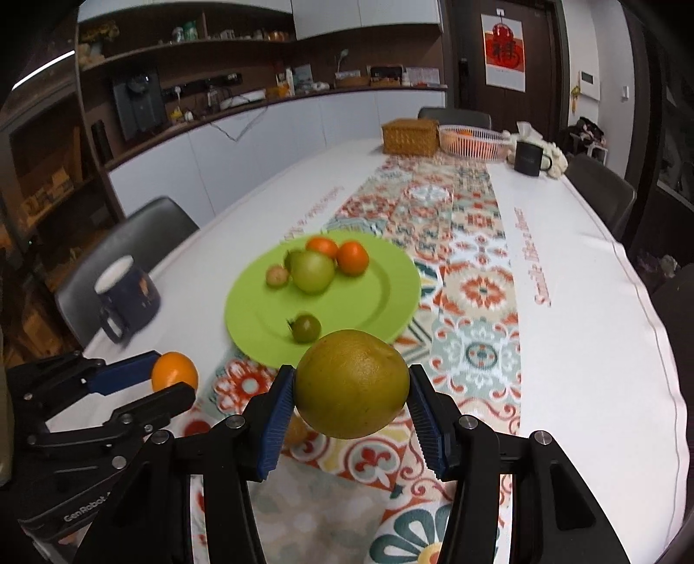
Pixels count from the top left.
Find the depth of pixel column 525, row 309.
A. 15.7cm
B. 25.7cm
B

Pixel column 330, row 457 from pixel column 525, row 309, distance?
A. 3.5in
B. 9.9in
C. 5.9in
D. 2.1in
B

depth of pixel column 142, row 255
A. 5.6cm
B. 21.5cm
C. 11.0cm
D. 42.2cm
D

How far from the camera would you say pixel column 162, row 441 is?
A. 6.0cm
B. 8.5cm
A

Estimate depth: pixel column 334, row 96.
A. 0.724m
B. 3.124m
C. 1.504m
C

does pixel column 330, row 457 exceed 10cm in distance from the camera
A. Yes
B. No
A

